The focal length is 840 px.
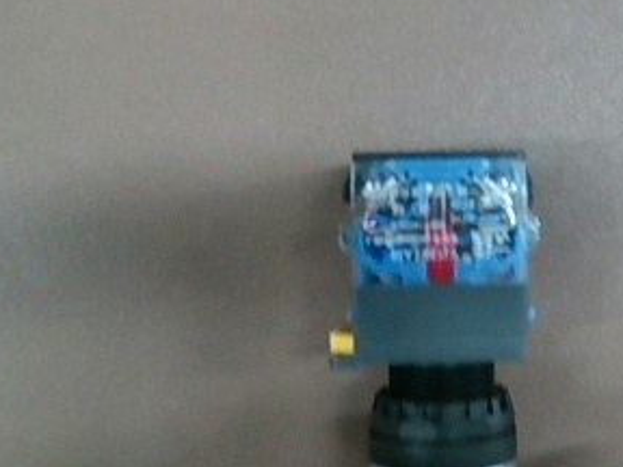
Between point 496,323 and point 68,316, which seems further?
point 68,316

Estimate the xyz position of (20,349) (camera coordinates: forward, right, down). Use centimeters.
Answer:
(19.2, -6.0, 2.4)

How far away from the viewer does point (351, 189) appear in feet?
0.506

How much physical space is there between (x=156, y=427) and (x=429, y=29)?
103mm

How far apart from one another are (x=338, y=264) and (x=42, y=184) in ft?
0.212

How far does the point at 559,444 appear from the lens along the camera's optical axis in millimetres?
175

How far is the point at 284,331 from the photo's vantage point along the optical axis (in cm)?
18.3

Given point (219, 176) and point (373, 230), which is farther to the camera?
point (219, 176)

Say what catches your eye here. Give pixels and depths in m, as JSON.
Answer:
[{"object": "button", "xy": [438, 364], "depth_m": 0.153}]

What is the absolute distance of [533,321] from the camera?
174mm

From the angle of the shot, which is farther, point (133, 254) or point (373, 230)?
point (133, 254)

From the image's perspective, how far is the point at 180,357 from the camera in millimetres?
187

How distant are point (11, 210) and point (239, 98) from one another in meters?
0.054

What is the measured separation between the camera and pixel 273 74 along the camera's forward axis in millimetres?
180

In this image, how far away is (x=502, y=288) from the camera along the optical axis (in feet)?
0.490

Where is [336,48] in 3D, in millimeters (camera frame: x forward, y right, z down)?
(178, 6, -39)

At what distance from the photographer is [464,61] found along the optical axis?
6.82 inches

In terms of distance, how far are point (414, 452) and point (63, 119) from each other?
101mm
